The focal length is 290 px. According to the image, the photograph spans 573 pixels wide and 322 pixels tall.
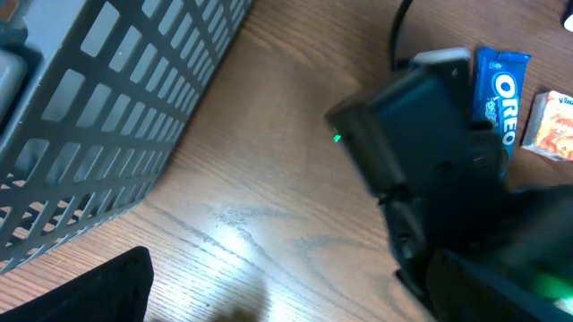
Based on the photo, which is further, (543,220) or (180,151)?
(180,151)

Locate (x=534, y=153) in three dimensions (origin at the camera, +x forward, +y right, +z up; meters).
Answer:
(0.380, 0.326, 0.011)

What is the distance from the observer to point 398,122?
0.422ft

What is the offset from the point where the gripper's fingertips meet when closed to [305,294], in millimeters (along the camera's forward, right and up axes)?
(265, 23, -131)

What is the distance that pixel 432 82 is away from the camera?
128 millimetres

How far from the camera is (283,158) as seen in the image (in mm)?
367

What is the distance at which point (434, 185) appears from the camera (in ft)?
0.439

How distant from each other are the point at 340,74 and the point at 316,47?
0.153 feet

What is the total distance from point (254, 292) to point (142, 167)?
0.200 m

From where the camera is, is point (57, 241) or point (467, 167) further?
point (57, 241)

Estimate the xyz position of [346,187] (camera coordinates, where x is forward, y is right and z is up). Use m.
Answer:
(0.368, 0.073, -0.032)

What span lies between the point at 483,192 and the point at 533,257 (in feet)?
0.113

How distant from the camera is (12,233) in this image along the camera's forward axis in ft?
0.486

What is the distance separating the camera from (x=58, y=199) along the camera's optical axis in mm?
173

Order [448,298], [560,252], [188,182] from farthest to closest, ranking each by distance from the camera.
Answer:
[188,182]
[560,252]
[448,298]

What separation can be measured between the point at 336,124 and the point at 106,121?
141mm

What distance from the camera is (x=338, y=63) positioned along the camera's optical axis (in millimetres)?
375

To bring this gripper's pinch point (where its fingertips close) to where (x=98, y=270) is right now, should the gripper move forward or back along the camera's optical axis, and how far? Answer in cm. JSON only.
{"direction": "back", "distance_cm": 1.7}

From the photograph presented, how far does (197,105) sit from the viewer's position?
36.5cm

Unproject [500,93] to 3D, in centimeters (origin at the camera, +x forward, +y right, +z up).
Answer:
(35.5, 26.1, 8.5)

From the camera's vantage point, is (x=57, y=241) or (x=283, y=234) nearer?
(x=57, y=241)

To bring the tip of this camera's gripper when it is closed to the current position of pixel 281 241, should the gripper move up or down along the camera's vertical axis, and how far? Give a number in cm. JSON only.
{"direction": "down", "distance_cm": 6.5}

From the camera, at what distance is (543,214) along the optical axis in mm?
122

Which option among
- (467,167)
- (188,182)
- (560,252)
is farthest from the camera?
(188,182)

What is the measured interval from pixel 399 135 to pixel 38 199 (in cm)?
18.9

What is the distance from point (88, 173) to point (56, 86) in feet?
0.260

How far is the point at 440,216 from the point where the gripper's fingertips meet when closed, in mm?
84
